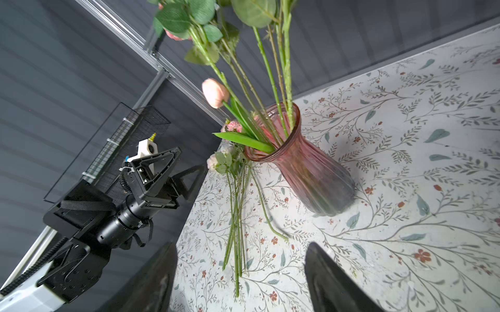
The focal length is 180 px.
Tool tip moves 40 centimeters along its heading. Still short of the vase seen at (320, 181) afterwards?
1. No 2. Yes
1
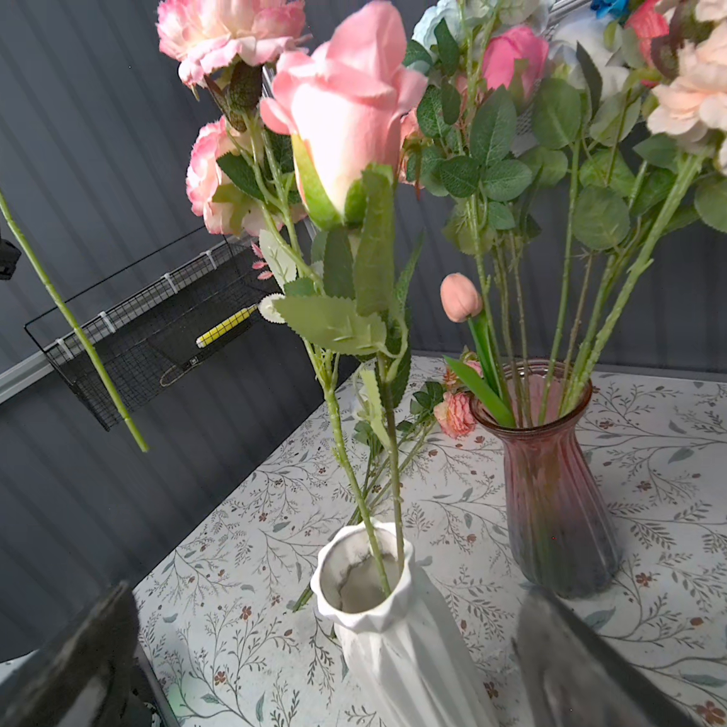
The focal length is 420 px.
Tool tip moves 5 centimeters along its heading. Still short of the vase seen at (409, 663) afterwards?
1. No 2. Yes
2
